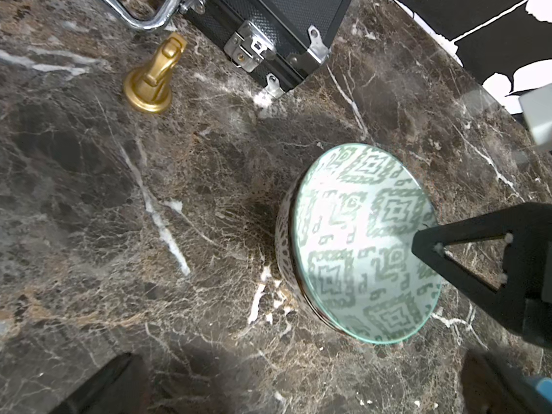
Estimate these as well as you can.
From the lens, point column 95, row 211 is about 19.7 centimeters away.
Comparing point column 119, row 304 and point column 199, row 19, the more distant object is point column 199, row 19.
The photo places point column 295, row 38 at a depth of 22.0 centimeters.
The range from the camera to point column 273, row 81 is 26.1 centimeters.
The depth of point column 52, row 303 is 18.1 centimeters.
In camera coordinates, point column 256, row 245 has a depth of 24.7 centimeters.
